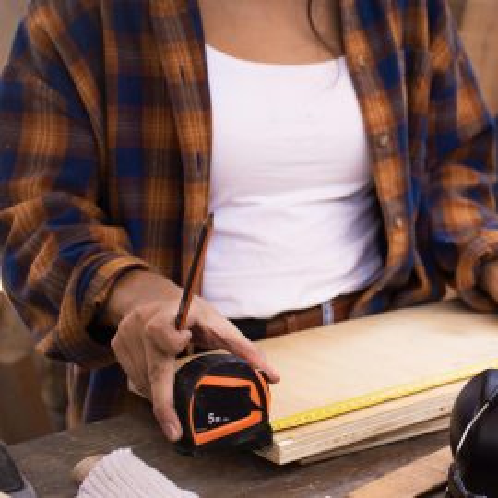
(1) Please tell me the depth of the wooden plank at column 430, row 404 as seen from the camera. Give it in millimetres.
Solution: Roughly 1062 mm.
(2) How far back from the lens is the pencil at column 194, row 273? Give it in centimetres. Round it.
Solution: Its depth is about 92 cm.
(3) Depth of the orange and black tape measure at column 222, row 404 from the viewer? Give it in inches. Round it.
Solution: Roughly 38 in.
